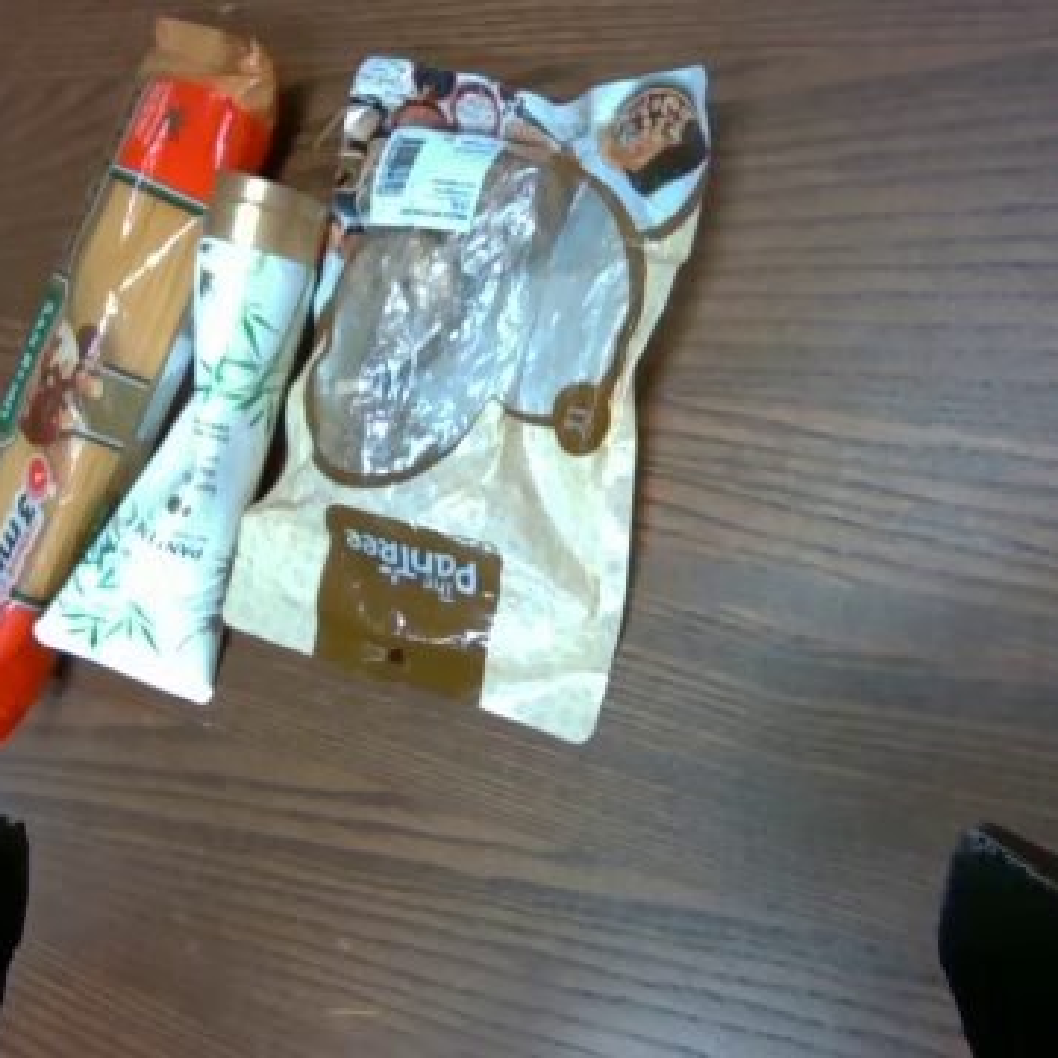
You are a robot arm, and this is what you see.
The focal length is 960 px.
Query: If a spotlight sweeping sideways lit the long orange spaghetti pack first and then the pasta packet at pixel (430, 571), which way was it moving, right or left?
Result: right
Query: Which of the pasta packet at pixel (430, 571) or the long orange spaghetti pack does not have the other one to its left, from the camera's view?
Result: the long orange spaghetti pack
